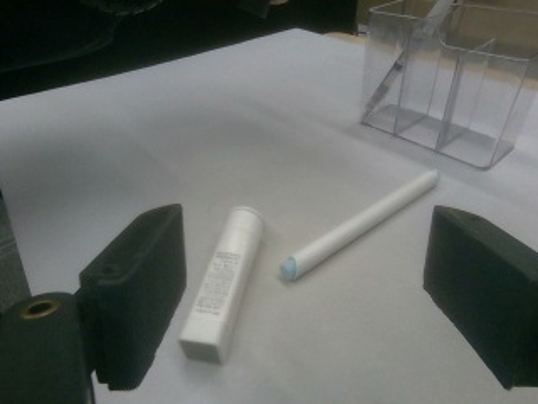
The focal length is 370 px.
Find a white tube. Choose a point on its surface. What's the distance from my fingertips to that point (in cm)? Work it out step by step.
Where the fingertips would meet: pixel (300, 223), depth: about 11.2 cm
White tube: pixel (222, 281), depth: about 18.4 cm
Forward = object depth - fingertip depth = 18.4 - 11.2 = 7.2 cm
Right of the fingertips: about -3.4 cm
Down from the fingertips: about 3.4 cm
Straight-line distance = sqrt(forward^2 + right^2 + down^2) = sqrt(7.2^2 + (-3.4)^2 + 3.4^2) = 8.7 cm
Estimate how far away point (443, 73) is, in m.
0.274
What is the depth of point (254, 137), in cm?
34.7
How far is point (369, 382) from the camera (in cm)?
16.4
